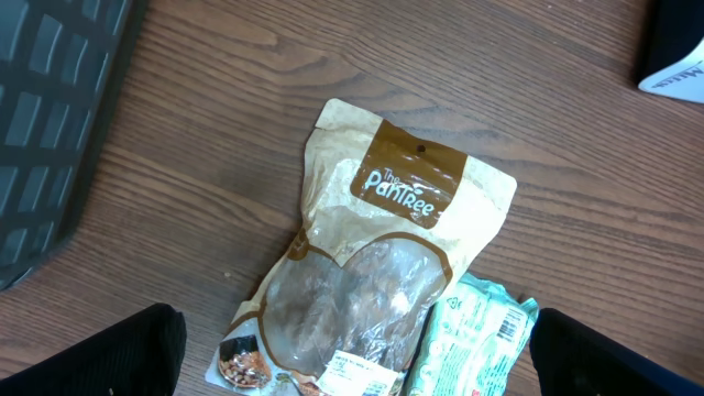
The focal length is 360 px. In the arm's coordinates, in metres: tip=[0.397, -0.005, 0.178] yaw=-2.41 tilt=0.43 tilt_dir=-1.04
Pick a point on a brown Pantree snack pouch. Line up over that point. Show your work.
Brown Pantree snack pouch: pixel (404, 201)
Where the gripper would land: (331, 240)
Error right in the image: about 0.052 m
Error up in the image: about 0.026 m
Image right, in the arm's axes = (cos(yaw), sin(yaw)) = (cos(-2.41), sin(-2.41)) = (-0.744, -0.668)
Image up, in the arm's axes = (-sin(yaw), cos(yaw)) = (0.668, -0.744)
Move = error right * image right + error up * image up = 0.052 * (-0.744, -0.668) + 0.026 * (0.668, -0.744) = (-0.021, -0.054) m
Target = tip + move = (0.397, -0.005) + (-0.021, -0.054) = (0.376, -0.059) m
Distance to move = sqrt((-0.021)^2 + (-0.054)^2) = 0.058 m
Lined up to begin with (within 0.02 m)? 0.058 >= 0.02, so no
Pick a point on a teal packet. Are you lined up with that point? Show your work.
Teal packet: pixel (480, 326)
Where the gripper would land: (331, 240)
Error right in the image: about 0.114 m
Error up in the image: about -0.068 m
Image right, in the arm's axes = (cos(yaw), sin(yaw)) = (cos(-2.41), sin(-2.41)) = (-0.744, -0.668)
Image up, in the arm's axes = (-sin(yaw), cos(yaw)) = (0.668, -0.744)
Move = error right * image right + error up * image up = 0.114 * (-0.744, -0.668) + (-0.068) * (0.668, -0.744) = (-0.130, -0.026) m
Target = tip + move = (0.397, -0.005) + (-0.130, -0.026) = (0.267, -0.031) m
Distance to move = sqrt((-0.130)^2 + (-0.026)^2) = 0.133 m
Lined up (within 0.02 m)? 0.133 >= 0.02, so no
